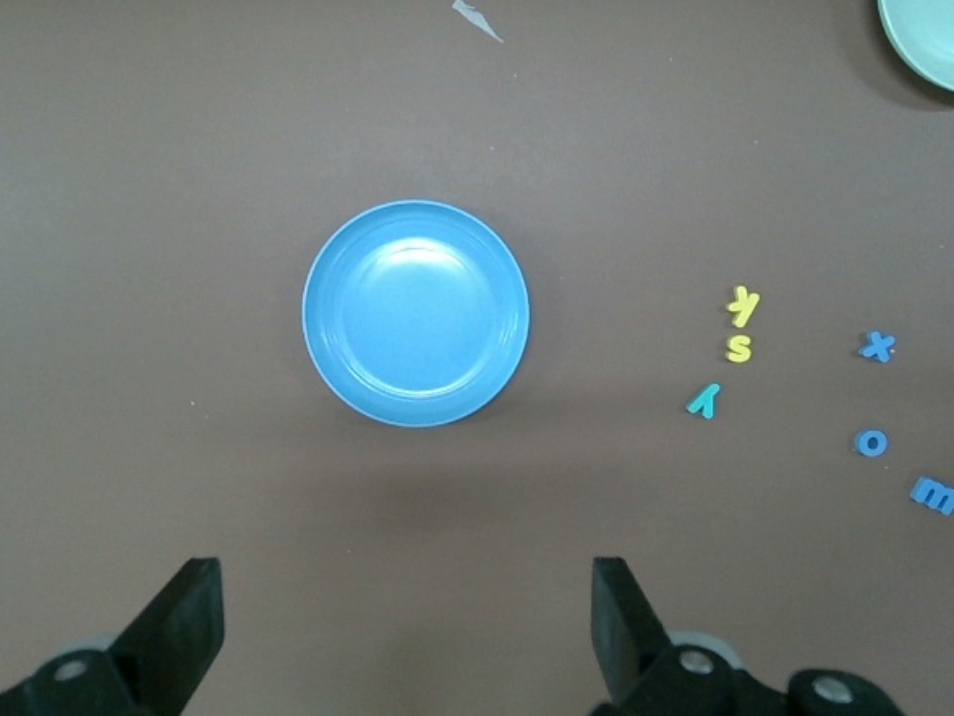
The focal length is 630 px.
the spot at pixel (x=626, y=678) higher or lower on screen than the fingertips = lower
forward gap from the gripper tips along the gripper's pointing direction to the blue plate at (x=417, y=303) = 402 mm
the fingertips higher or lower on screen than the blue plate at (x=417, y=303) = lower
